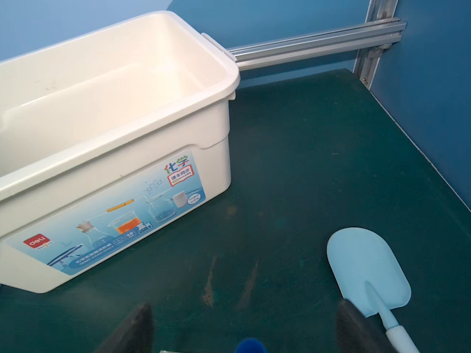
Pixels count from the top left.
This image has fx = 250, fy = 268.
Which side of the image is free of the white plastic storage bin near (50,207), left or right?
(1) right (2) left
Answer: 1
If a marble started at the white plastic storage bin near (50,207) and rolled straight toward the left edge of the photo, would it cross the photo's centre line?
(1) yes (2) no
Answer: 2
